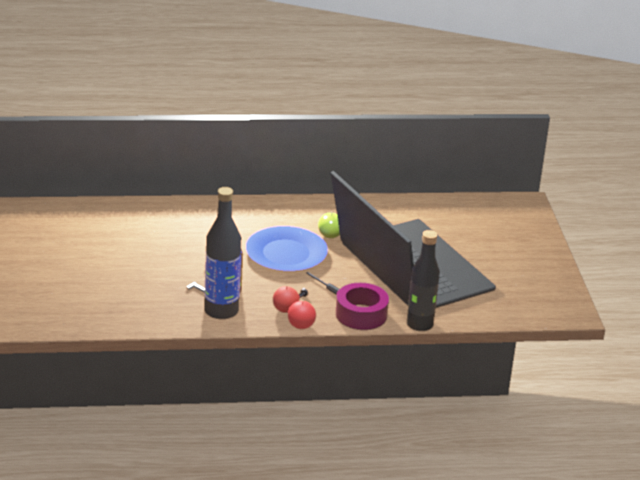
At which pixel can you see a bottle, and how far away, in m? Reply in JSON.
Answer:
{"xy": [424, 286], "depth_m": 3.634}

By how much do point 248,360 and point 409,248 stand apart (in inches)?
39.23

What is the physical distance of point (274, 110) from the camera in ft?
19.586

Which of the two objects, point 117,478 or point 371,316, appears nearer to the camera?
point 371,316

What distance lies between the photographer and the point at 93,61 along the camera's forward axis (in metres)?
6.201

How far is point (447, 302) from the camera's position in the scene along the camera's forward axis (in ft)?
12.408

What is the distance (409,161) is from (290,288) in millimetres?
664

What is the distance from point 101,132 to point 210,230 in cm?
60.8

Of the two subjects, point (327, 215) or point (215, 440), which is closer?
point (327, 215)

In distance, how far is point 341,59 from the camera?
633.4 centimetres

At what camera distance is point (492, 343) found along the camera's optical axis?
14.996 feet

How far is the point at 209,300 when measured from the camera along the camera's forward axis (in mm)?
3676

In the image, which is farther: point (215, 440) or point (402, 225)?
point (215, 440)

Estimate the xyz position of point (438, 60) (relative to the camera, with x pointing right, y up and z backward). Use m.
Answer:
(0.442, 0.669, -6.376)

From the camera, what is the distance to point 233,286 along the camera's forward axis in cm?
365.6

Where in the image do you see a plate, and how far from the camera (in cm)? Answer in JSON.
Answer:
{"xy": [286, 248], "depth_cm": 393.6}

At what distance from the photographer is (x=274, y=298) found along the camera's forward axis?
12.153 ft

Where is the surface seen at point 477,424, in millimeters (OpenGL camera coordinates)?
(420, -492, -4560)

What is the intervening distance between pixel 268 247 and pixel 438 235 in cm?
40.4
